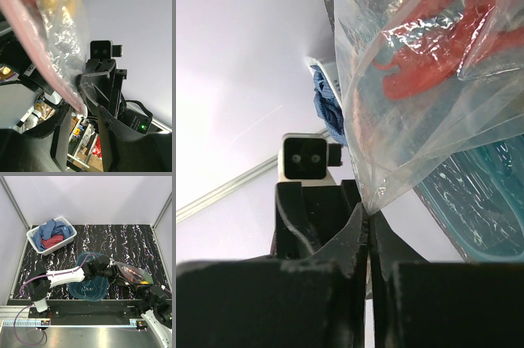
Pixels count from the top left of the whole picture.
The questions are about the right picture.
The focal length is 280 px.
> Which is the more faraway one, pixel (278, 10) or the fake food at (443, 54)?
pixel (278, 10)
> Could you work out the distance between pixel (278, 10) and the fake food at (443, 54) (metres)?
0.623 metres
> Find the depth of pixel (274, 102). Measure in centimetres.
91.7 centimetres
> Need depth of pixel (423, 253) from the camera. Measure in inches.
35.5 inches
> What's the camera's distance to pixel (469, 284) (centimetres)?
3.2 centimetres
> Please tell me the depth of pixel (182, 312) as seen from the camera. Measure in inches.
1.3 inches
